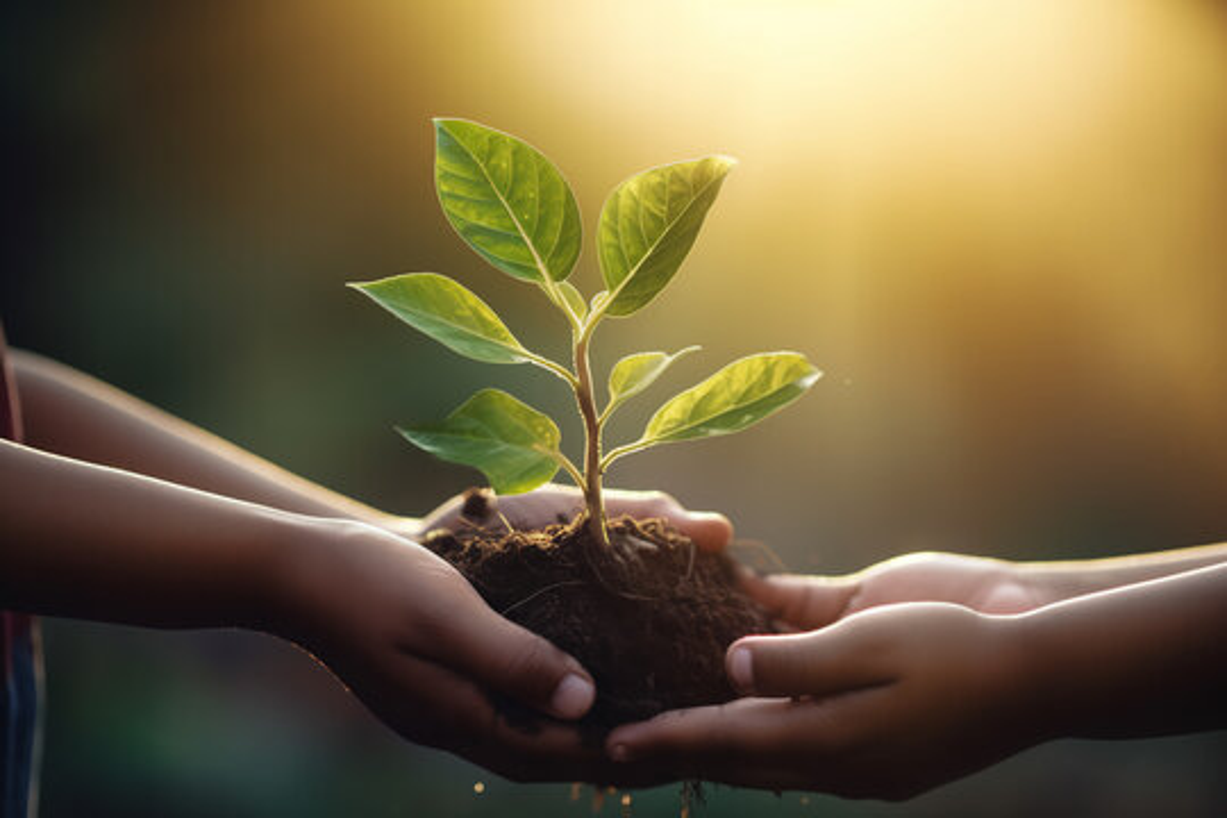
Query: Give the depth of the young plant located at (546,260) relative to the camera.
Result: 47.7 centimeters, roughly.
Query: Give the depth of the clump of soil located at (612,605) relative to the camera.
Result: 48.1 centimeters, roughly.
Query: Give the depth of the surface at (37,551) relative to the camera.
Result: 42.2 centimeters, roughly.
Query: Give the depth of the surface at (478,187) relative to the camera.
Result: 46.1 centimeters, roughly.
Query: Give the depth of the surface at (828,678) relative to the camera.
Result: 43.2 centimeters, roughly.
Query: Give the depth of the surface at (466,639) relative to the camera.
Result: 42.2 centimeters, roughly.
